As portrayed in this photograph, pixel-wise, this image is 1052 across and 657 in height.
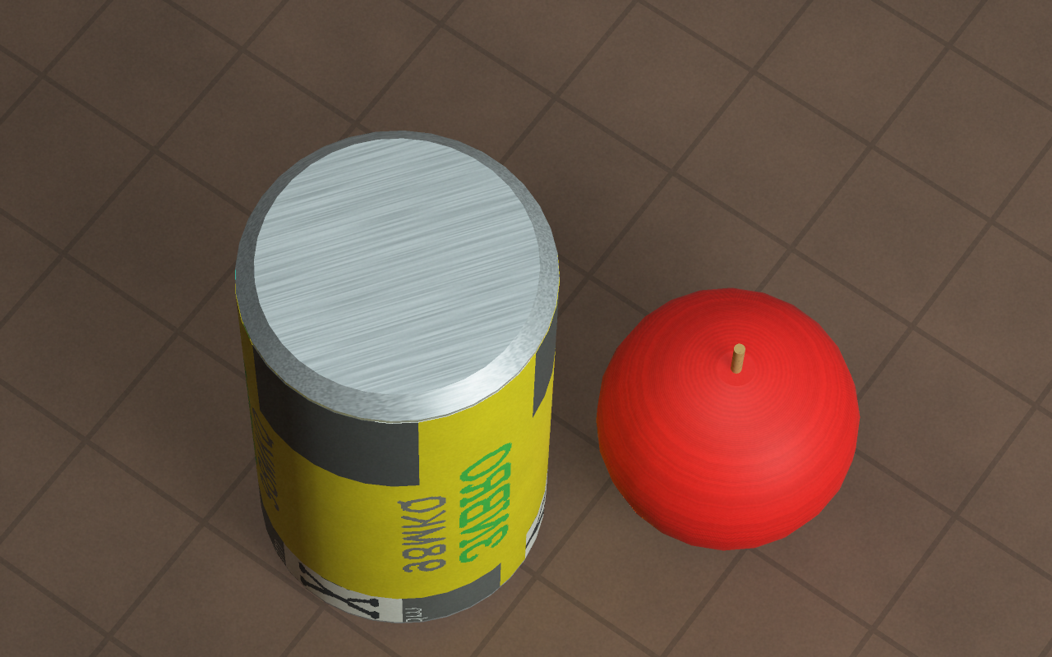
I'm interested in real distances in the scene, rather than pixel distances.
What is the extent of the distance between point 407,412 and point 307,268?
0.037 metres

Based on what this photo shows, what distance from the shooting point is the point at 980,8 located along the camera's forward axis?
905 mm

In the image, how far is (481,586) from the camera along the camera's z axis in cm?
82.2

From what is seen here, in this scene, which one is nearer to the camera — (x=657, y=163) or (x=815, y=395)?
(x=815, y=395)

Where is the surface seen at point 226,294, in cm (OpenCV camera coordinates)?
(-7.2, -0.8, 86.7)

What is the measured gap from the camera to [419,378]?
72.4 cm

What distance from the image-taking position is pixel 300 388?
72.7cm

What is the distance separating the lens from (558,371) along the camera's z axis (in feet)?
2.822

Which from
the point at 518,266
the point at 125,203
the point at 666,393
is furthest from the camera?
the point at 125,203

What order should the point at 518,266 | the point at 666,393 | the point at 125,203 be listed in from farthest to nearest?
1. the point at 125,203
2. the point at 666,393
3. the point at 518,266

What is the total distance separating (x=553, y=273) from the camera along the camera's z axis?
2.422 ft

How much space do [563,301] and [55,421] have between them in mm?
124

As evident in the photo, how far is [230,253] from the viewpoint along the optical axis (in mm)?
872

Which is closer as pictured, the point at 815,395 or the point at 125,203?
the point at 815,395

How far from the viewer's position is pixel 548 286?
736 millimetres

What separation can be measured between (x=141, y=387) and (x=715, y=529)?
0.474 feet

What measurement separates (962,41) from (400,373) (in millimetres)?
235

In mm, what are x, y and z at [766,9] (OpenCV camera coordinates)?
(60, -79, 904)

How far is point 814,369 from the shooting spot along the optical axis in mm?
806

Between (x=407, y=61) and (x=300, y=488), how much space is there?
6.20 inches

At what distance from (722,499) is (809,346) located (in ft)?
0.131

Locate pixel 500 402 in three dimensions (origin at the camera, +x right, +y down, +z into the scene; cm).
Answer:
(-0.5, 1.5, 73.5)

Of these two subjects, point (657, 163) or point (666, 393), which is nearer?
point (666, 393)
